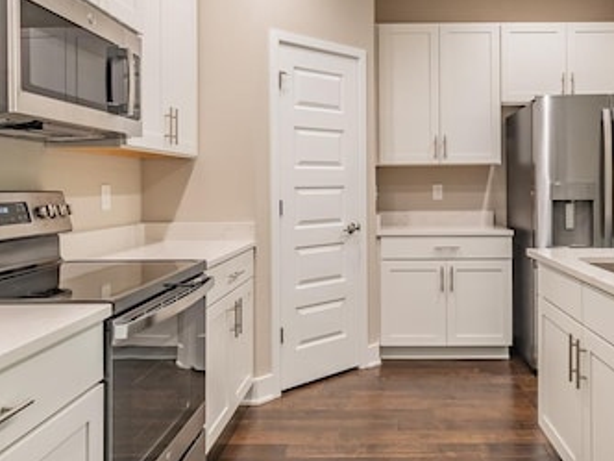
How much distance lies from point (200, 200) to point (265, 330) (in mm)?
833

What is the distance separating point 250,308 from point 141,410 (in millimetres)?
1517

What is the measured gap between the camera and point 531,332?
367cm

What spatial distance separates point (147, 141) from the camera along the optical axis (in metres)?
2.63

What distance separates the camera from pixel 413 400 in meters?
3.27

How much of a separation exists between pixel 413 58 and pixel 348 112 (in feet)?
2.84

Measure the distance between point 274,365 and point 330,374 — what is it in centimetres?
48

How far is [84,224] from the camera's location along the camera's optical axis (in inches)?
108

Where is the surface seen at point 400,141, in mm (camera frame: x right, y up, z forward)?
(724, 683, 4228)

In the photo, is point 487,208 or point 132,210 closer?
point 132,210

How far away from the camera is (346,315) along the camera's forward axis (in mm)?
3784

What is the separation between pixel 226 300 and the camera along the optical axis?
2.73 meters

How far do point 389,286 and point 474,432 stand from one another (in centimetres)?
137

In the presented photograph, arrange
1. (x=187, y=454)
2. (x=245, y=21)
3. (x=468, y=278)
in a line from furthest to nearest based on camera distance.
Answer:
(x=468, y=278) → (x=245, y=21) → (x=187, y=454)

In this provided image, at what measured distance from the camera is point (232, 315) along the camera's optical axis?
285cm

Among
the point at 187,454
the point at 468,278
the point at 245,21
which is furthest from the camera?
the point at 468,278

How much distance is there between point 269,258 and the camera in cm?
335

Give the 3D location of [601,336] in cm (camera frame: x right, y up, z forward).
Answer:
(99, -35, 182)

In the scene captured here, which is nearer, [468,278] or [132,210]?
[132,210]

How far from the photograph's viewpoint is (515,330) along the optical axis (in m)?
4.06

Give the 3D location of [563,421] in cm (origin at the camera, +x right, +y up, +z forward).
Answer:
(105, -77, 226)

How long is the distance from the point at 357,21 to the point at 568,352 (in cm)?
256

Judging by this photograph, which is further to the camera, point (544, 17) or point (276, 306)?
point (544, 17)
